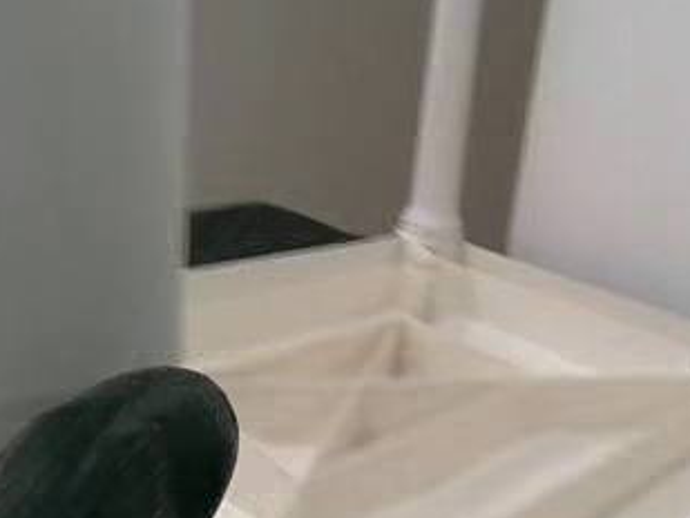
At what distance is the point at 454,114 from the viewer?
1.844ft

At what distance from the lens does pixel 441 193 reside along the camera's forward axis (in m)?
0.568

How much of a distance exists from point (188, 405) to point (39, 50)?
0.035 metres

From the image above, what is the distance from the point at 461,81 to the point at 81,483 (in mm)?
514

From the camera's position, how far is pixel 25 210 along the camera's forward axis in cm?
8.9

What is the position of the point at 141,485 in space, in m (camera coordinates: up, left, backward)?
(-0.019, 0.017, -0.076)

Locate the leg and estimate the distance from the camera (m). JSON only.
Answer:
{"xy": [48, 114], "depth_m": 0.088}

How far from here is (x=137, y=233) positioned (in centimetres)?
9.7

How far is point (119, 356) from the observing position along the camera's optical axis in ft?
0.316

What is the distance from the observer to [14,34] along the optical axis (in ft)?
0.281

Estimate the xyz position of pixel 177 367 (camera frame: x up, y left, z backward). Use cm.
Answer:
(-1.2, 1.8, -10.0)

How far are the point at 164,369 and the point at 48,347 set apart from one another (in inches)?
0.47

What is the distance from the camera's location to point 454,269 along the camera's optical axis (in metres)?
0.544

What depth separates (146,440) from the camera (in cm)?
7.8
